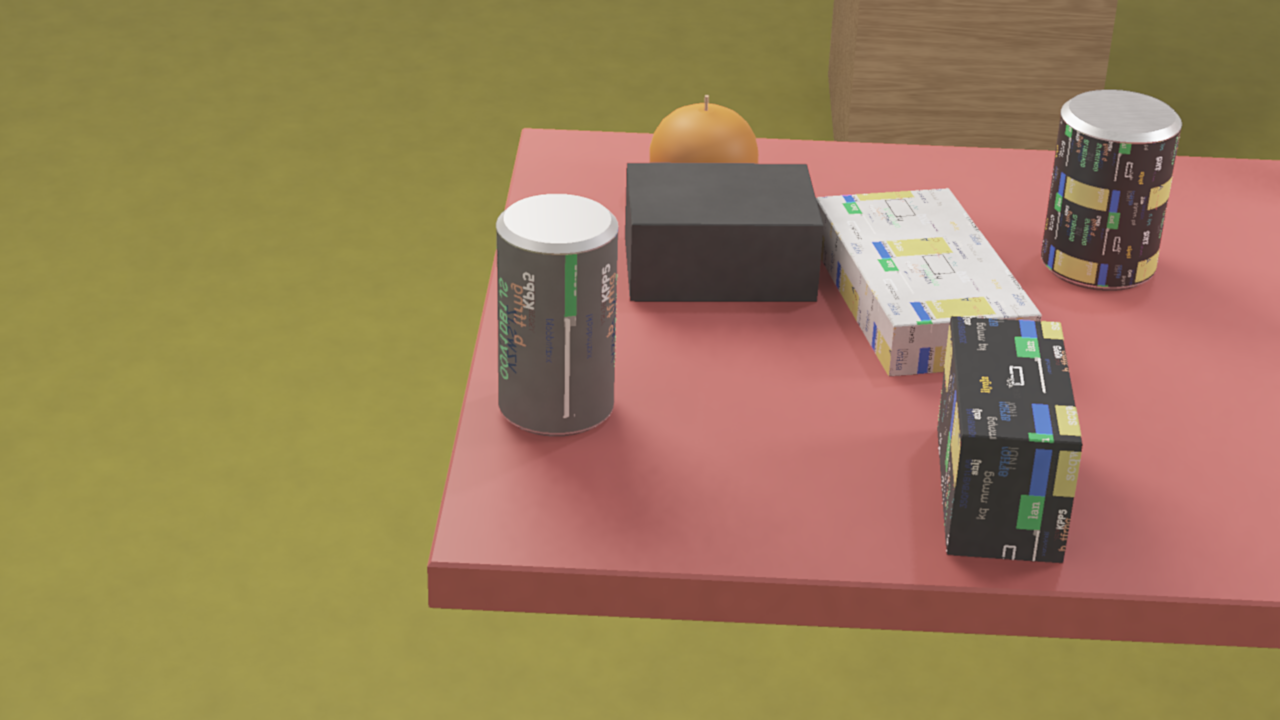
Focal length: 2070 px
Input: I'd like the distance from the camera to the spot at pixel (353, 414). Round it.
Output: Depth: 2.5m.
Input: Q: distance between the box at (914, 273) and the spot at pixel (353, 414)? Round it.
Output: 1.4m
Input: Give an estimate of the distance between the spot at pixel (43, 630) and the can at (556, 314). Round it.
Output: Looks like 1.2m.
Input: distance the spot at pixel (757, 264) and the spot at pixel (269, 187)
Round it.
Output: Somewhere around 1.9m.
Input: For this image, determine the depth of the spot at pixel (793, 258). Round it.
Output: Around 1.3m.
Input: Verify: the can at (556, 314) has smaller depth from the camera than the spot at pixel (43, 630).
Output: Yes.
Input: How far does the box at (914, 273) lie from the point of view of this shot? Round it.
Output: Around 1.3m.
